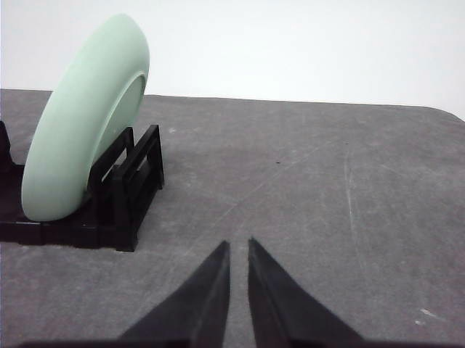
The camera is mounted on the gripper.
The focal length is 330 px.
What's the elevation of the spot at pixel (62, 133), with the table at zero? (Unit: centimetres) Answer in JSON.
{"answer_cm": 12.5}

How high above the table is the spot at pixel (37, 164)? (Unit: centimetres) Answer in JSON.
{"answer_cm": 10.6}

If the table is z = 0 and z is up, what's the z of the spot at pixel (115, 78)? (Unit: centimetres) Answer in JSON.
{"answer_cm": 15.2}

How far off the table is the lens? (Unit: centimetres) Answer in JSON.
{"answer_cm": 21.6}

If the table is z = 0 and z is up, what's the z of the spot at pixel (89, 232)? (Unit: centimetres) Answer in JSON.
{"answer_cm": 1.7}

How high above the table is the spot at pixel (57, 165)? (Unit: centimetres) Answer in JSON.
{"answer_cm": 10.2}

